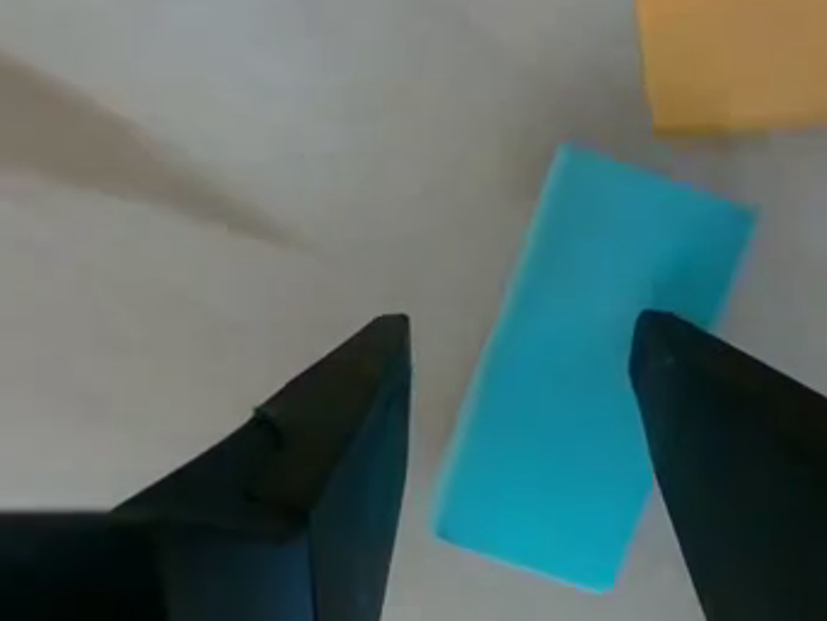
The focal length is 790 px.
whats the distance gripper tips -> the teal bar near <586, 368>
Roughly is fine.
0.01 m
